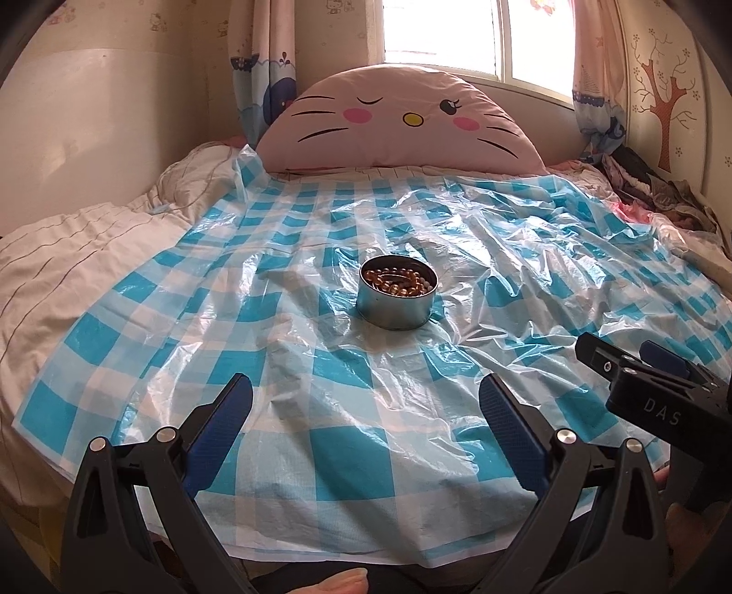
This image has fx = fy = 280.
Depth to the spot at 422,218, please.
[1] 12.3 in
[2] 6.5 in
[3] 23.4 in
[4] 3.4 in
3
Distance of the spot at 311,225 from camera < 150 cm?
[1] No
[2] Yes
2
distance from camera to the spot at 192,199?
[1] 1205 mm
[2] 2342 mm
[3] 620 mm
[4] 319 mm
3
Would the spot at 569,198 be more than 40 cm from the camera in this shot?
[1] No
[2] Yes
2
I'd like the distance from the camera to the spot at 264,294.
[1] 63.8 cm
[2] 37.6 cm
2
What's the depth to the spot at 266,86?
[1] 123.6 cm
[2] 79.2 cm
2
